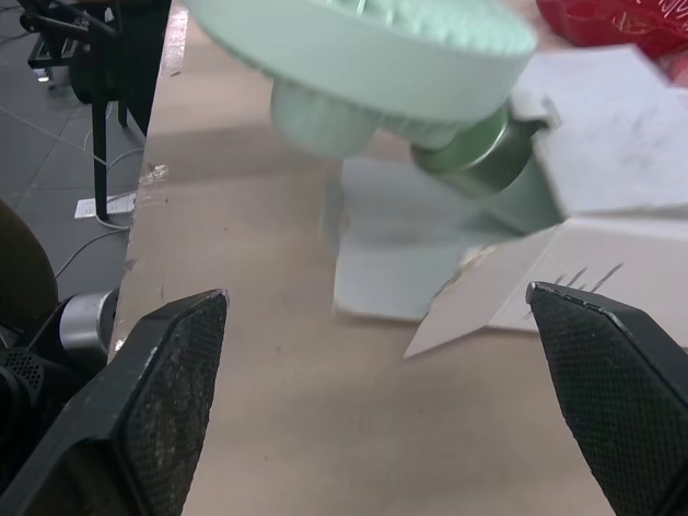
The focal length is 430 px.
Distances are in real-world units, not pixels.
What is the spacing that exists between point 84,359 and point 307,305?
247 millimetres

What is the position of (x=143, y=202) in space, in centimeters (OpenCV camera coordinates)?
(-16.5, -4.5, 35.0)

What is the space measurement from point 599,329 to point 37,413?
37.6cm

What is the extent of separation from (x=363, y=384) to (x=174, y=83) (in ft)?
1.306

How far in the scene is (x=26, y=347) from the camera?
1.223ft

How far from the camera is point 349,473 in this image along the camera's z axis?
21.7 centimetres

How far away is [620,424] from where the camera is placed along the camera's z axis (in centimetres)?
6.8

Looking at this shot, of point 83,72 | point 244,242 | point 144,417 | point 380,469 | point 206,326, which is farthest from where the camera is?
point 83,72

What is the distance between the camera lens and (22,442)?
0.297 m

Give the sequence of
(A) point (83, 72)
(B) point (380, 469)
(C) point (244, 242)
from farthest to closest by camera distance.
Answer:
(A) point (83, 72)
(C) point (244, 242)
(B) point (380, 469)

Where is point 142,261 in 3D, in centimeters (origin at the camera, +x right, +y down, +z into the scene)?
(-14.7, 0.3, 31.1)

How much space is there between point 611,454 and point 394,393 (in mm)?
179

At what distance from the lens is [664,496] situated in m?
0.060

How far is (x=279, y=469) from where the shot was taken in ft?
0.717

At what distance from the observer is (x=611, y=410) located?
7.0 centimetres

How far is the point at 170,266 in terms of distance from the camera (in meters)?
0.306

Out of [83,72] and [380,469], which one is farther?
[83,72]

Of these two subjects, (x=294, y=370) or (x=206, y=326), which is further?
(x=294, y=370)

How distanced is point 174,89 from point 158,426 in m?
0.475

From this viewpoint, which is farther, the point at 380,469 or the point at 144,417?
the point at 380,469

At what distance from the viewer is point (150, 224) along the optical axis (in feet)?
1.095

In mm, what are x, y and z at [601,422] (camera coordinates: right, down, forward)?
(45, 29, 73)

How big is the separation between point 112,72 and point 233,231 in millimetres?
961
